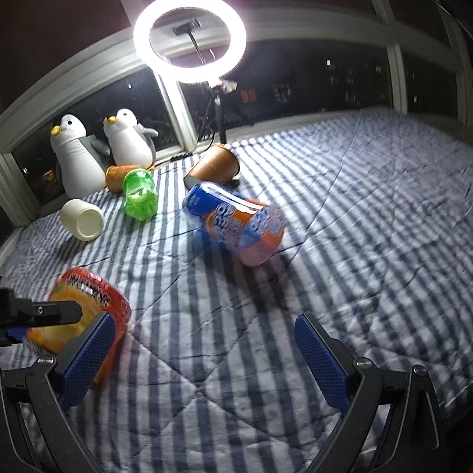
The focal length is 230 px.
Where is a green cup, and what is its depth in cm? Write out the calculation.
Location: (140, 204)
Edge pixels: (124, 196), (157, 193)
Size in pixels = √((157 - 124)² + (196 - 193)²) = 33 px
Actual size ≈ 5.8 cm
Distance from the camera = focal length · actual size / size in pixels = 230 · 5.8 / 33 = 40.4 cm
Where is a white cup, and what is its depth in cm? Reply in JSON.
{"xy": [83, 219], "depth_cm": 38.4}
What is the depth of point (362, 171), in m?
0.316
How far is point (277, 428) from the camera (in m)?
0.124
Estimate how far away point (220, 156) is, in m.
0.369
